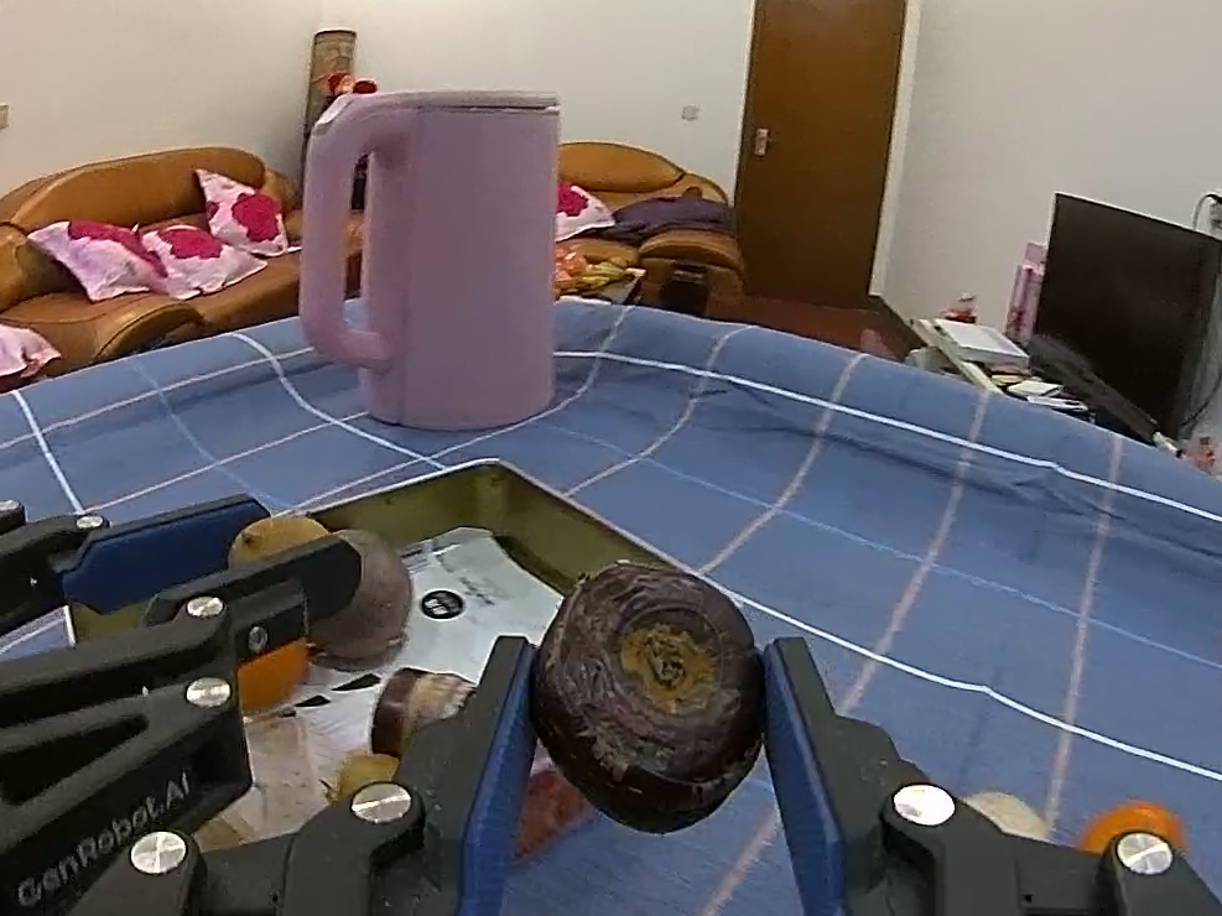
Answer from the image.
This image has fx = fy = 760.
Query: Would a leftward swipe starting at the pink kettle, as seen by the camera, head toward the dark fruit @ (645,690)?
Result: no
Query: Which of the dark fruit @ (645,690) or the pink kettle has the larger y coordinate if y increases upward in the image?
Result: the pink kettle
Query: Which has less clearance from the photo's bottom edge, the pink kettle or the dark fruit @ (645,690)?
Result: the dark fruit
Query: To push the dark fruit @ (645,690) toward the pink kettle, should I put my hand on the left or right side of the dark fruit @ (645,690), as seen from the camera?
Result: right
